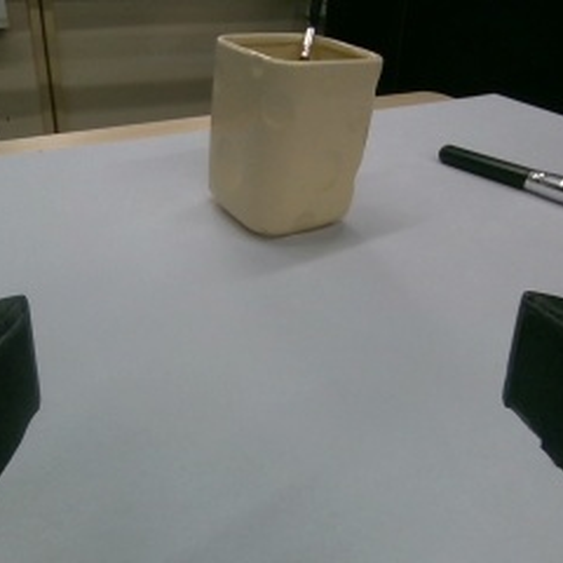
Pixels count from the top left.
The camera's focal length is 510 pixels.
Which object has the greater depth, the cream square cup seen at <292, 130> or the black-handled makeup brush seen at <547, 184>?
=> black-handled makeup brush
